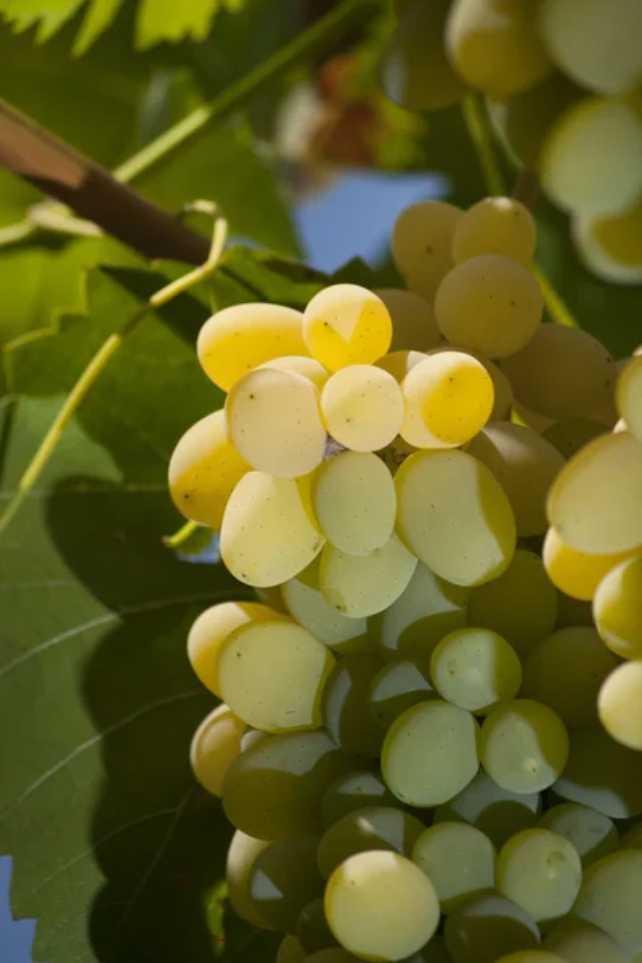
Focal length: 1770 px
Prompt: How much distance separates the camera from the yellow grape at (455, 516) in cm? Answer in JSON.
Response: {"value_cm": 28}

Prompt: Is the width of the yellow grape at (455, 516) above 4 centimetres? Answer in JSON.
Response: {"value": false}

